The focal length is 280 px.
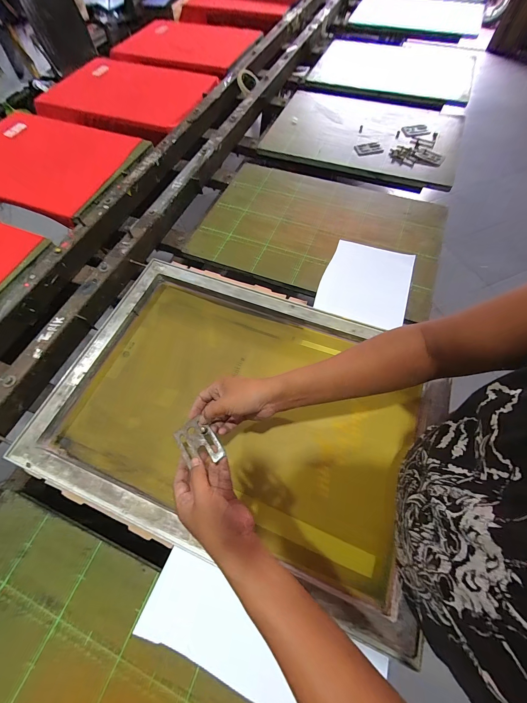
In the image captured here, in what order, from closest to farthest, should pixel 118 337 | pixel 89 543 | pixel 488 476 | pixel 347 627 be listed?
pixel 488 476 → pixel 347 627 → pixel 89 543 → pixel 118 337

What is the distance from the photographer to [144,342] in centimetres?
57.8

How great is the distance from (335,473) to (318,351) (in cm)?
22.5

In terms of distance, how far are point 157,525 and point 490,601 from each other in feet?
1.296

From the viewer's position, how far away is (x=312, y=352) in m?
0.569

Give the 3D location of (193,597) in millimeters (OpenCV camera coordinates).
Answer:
(-106, 374, 431)

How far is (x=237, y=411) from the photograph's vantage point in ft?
1.283

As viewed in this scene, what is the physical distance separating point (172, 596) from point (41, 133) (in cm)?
141.7

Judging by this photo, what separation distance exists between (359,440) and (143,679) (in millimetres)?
434

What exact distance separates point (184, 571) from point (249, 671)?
0.151 m

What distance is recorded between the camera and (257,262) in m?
0.685

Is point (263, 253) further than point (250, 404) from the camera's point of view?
Yes

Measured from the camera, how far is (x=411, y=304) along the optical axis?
60.1 centimetres

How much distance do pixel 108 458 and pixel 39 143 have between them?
1174mm

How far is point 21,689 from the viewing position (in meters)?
0.363

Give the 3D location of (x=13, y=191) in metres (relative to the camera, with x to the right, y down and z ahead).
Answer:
(-0.893, -0.573, 1.013)

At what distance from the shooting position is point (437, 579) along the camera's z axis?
0.861 feet

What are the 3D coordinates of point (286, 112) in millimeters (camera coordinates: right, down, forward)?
(80, -845, 1003)

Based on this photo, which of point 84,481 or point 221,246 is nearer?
point 84,481

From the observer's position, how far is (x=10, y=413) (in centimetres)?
52.1

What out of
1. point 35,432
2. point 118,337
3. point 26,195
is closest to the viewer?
point 35,432

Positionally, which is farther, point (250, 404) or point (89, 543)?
point (89, 543)

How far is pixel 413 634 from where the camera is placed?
360 millimetres
